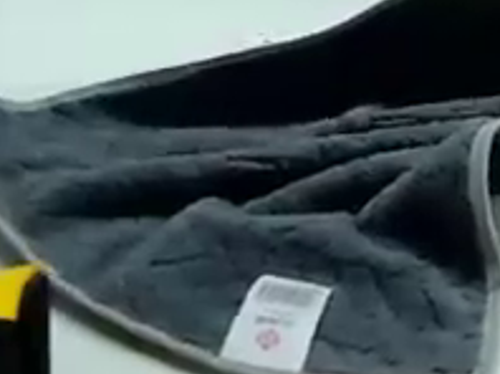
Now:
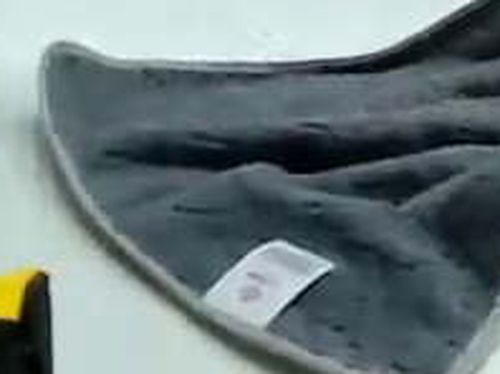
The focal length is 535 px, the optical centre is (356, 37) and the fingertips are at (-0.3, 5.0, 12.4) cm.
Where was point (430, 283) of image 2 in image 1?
[422, 285]
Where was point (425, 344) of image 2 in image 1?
[449, 344]
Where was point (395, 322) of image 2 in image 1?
[412, 329]
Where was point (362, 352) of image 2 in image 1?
[401, 366]
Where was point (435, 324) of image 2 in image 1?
[445, 323]
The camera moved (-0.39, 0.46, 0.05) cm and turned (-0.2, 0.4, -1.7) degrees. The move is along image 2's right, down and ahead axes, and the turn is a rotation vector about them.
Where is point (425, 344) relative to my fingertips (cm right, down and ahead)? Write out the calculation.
Match in image 1: (449, 344)
Lens distortion: too large to triangulate
Estimated depth ≈ 18.1 cm
Right of the camera ≈ 2.7 cm
Down from the camera ≈ 11.9 cm
Offset = (right, down, depth) - fingertips = (2.7, 11.9, 18.1) - (-0.3, 5.0, 12.4) = (3.0, 6.9, 5.7) cm
Would closing now pinch that exact spot? no
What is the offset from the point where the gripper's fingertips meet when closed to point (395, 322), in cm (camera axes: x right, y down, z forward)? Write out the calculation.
Match in image 1: (412, 329)
Lens distortion: too large to triangulate
Estimated depth ≈ 19.0 cm
Right of the camera ≈ 1.5 cm
Down from the camera ≈ 11.3 cm
Offset = (right, down, depth) - fingertips = (1.5, 11.3, 19.0) - (-0.3, 5.0, 12.4) = (1.8, 6.3, 6.6) cm
Would closing now pinch that exact spot? no
